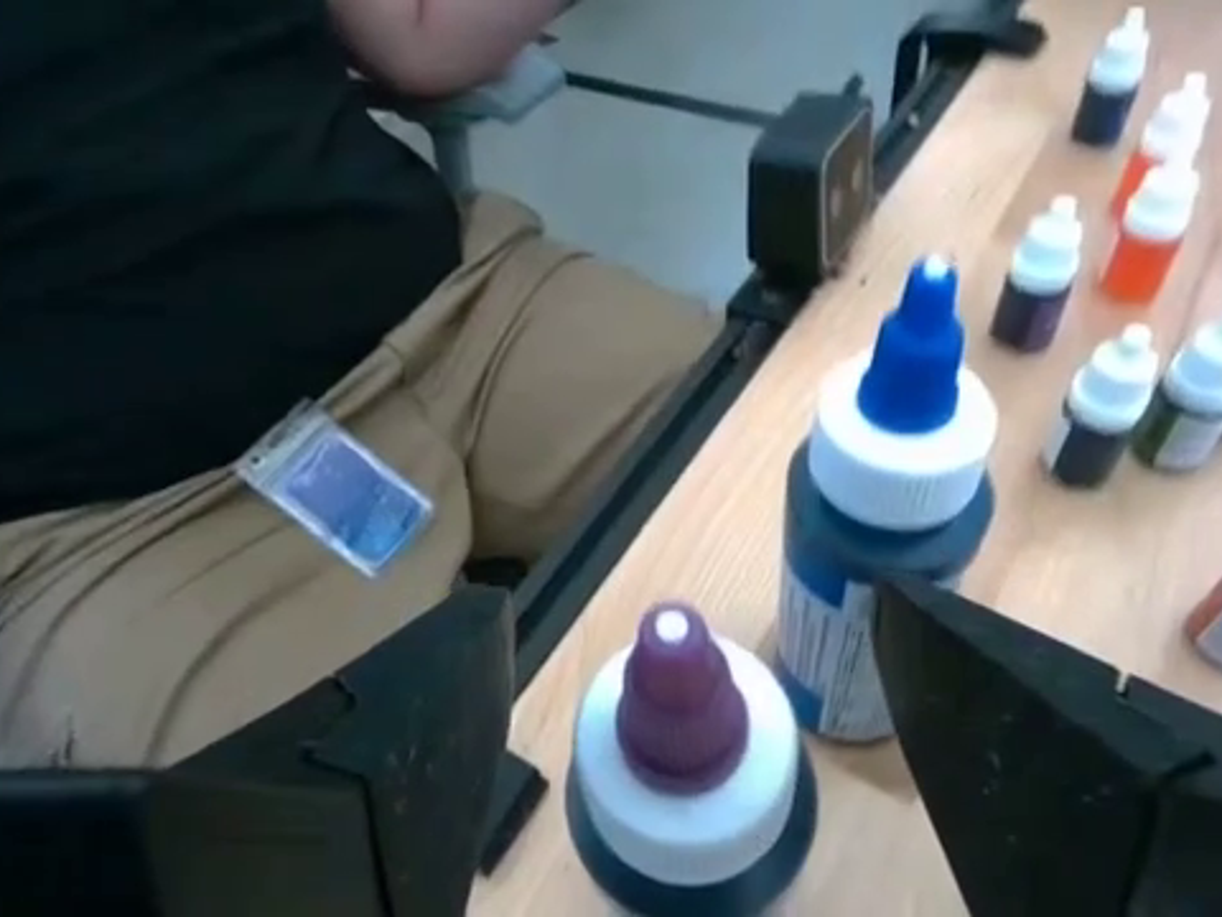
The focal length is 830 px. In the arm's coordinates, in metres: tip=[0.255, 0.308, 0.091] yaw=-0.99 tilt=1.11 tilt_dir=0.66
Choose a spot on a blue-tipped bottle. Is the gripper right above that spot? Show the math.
Blue-tipped bottle: at (887, 510)
Where the gripper would land: (734, 842)
Offset right in the image: about 0.030 m
Offset up in the image: about 0.020 m
Image right, in the arm's axes = (cos(yaw), sin(yaw)) = (cos(-0.99), sin(-0.99)) = (0.549, -0.836)
Image up, in the arm's axes = (-sin(yaw), cos(yaw)) = (0.836, 0.549)
Move = offset right * image right + offset up * image up = 0.030 * (0.549, -0.836) + 0.020 * (0.836, 0.549) = (0.033, -0.014) m
New position = tip + move = (0.255, 0.308) + (0.033, -0.014) = (0.288, 0.294) m
Length of the move = sqrt(0.033^2 + (-0.014)^2) = 0.036 m
Lined up (within 0.02 m)? 0.036 >= 0.02, so no
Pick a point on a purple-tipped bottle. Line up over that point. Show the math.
Purple-tipped bottle: at (675, 765)
Where the gripper would land: (734, 842)
Offset right in the image: about -0.004 m
Offset up in the image: about -0.024 m (as if seen from straight overhead; perspective puts the point's pixel above the landing spot)
Image right, in the arm's axes = (cos(yaw), sin(yaw)) = (cos(-0.99), sin(-0.99)) = (0.549, -0.836)
Image up, in the arm's axes = (-sin(yaw), cos(yaw)) = (0.836, 0.549)
Move = offset right * image right + offset up * image up = -0.004 * (0.549, -0.836) + (-0.024) * (0.836, 0.549) = (-0.022, -0.010) m
New position = tip + move = (0.255, 0.308) + (-0.022, -0.010) = (0.233, 0.298) m
Length of the move = sqrt((-0.022)^2 + (-0.010)^2) = 0.024 m
Lined up already (within 0.02 m)? 0.024 >= 0.02, so no
